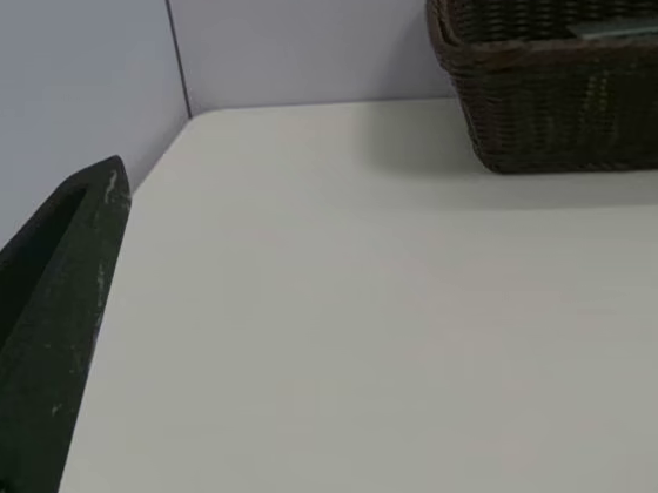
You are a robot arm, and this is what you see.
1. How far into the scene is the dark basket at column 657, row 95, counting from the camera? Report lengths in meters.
0.456m, roughly.
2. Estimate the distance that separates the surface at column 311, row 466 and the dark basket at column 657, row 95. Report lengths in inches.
They're about 12.3in apart.
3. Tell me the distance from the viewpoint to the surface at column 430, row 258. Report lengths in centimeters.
That's 43.6cm.
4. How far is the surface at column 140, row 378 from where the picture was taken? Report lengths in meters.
0.373m or so.
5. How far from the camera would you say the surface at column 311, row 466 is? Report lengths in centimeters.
Estimated at 31.1cm.
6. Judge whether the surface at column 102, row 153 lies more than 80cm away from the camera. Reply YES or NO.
NO
